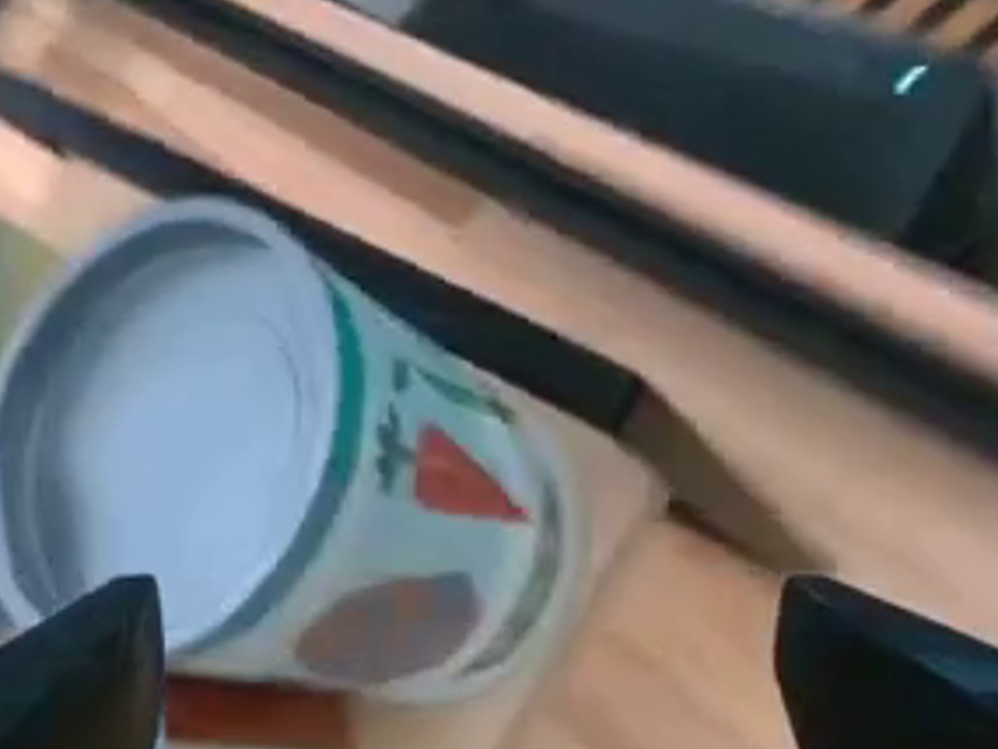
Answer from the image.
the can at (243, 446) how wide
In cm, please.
Close to 5.5 cm.

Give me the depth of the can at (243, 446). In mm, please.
Approximately 165 mm.

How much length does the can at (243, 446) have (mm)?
Roughly 106 mm.

